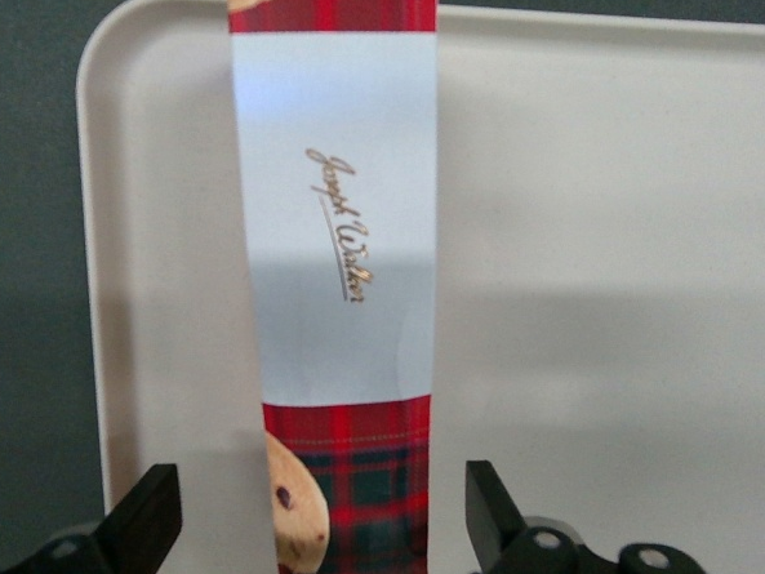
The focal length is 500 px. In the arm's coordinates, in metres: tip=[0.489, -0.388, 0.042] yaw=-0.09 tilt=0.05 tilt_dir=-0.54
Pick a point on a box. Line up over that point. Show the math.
Box: at (365, 479)
Spot straight below the gripper: (318, 465)
Error right in the picture ≈ 0.014 m
Error up in the picture ≈ 0.014 m (measured parallel to the ground, though from here the point appears below the landing spot)
Picture right, in the arm's axes = (cos(yaw), sin(yaw)) = (cos(-0.09), sin(-0.09)) = (0.996, -0.090)
Picture up, in the arm's axes = (-sin(yaw), cos(yaw)) = (0.090, 0.996)
Move = error right × picture right + error up × picture up = 0.014 × (0.996, -0.090) + 0.014 × (0.090, 0.996) = (0.015, 0.013) m
New position = tip + move = (0.489, -0.388) + (0.015, 0.013) = (0.504, -0.375) m
Length of the move = √(0.015² + 0.013²) = 0.01985 m
Lined up before the move (within 0.02 m)? 0.01985 < 0.02, so yes
